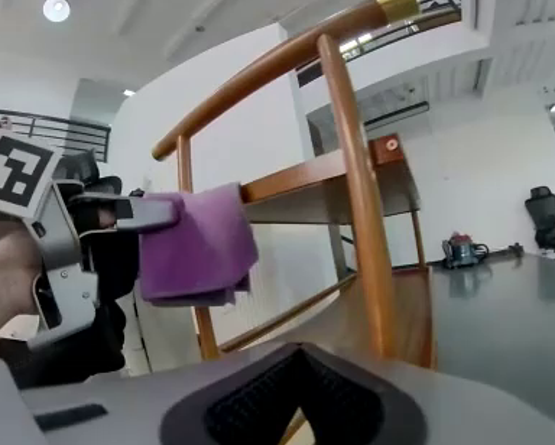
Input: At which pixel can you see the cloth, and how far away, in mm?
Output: (194, 246), 224 millimeters
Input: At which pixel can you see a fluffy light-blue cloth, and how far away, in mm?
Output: not in the image
